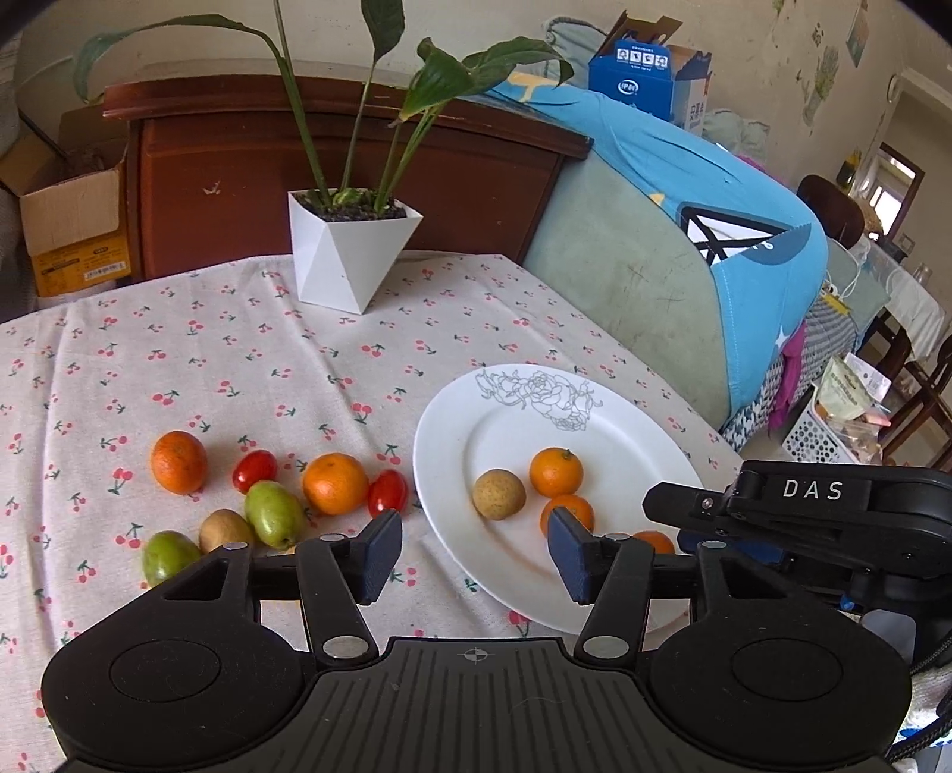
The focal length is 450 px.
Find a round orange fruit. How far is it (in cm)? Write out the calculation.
Pixel: (335, 484)
Endpoints: (321, 456), (349, 512)
Apparent size = sqrt((349 - 321)**2 + (512 - 456)**2) = 63 px
Real size ~ 3.1 cm
Depth = focal length * real size / apparent size = 450 * 3.1 / 63 = 22.1 cm
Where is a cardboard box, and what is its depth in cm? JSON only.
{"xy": [666, 81], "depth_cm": 45.1}
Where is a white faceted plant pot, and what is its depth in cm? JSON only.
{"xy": [342, 261], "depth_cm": 30.7}
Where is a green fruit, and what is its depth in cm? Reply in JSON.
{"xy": [272, 511], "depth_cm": 18.0}
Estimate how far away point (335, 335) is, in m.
0.321
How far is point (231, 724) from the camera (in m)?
0.039
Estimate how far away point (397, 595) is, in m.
0.194
